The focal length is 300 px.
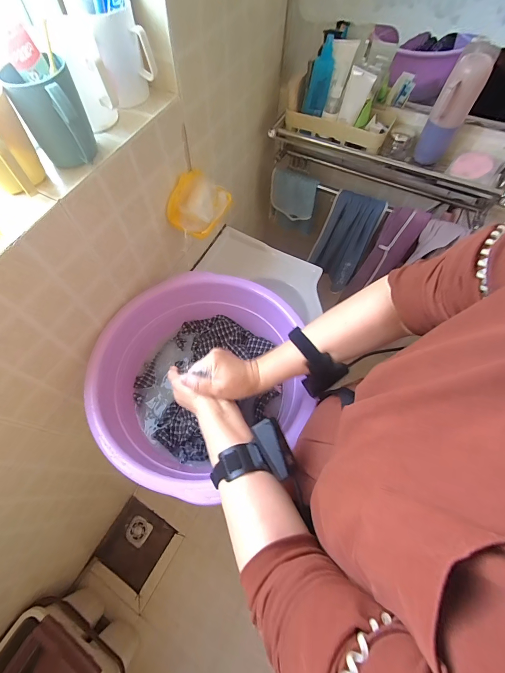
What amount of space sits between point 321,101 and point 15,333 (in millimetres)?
810

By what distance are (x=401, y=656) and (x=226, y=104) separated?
81.9 cm

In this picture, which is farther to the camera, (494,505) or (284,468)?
(284,468)

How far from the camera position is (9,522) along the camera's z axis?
58.1 centimetres

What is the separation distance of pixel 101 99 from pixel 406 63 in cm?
109.3

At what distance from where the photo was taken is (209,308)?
0.692 meters

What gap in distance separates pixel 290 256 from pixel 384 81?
457 mm

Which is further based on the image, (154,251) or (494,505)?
(154,251)

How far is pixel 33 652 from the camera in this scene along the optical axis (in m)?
0.698

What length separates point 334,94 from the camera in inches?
27.83

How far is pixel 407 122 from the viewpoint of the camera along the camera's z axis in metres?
0.761

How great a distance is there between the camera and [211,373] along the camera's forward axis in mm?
427

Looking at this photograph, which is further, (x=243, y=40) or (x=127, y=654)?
(x=127, y=654)

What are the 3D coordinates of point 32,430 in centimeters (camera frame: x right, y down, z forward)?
(-42.1, 17.5, 51.8)

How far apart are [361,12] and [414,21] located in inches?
4.12

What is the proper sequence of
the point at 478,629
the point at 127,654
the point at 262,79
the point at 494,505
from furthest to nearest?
1. the point at 127,654
2. the point at 262,79
3. the point at 494,505
4. the point at 478,629

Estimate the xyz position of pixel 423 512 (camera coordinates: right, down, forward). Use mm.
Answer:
(111, 118, 216)

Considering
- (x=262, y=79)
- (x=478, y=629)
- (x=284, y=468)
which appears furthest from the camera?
(x=262, y=79)

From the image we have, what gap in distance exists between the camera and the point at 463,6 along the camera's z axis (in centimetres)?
57.6

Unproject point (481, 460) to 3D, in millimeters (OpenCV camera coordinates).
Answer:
(154, 85, 227)

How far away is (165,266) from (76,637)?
1.056 m

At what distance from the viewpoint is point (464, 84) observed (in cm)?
62.4

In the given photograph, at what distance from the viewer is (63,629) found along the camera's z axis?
77.2 centimetres
